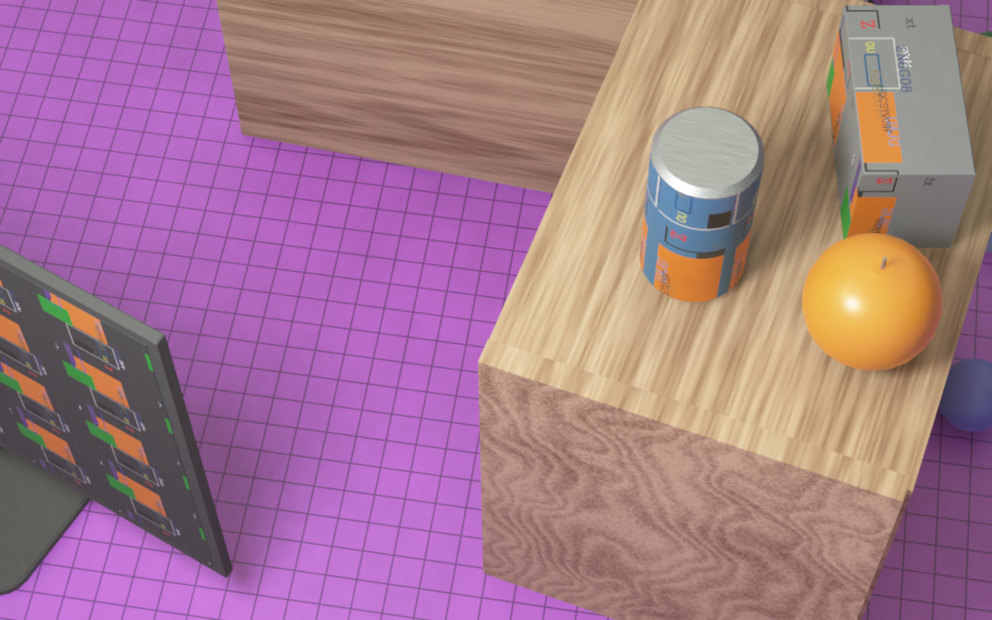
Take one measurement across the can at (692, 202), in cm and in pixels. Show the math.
Actual size: about 6.4 cm
Edges: (646, 195), (753, 213)
Size in pixels = sqrt((753 - 646)^2 + (213 - 195)^2) = 109 px
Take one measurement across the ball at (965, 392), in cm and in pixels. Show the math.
Actual size: about 5.4 cm
Edges: (965, 359), (965, 430)
Size in pixels = 430 - 359 = 71 px
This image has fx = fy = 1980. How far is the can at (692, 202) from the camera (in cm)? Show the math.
Distance from the camera = focal length * actual size / size in pixels = 1980 * 6.4 / 109 = 116.3 cm
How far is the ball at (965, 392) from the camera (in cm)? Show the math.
Distance from the camera = focal length * actual size / size in pixels = 1980 * 5.4 / 71 = 150.6 cm
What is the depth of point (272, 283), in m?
1.619
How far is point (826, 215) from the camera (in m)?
1.268
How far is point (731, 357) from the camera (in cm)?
121.3
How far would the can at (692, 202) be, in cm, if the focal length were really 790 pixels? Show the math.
Distance from the camera = focal length * actual size / size in pixels = 790 * 6.4 / 109 = 46.4 cm
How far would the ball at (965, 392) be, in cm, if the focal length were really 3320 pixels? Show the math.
Distance from the camera = focal length * actual size / size in pixels = 3320 * 5.4 / 71 = 252.5 cm
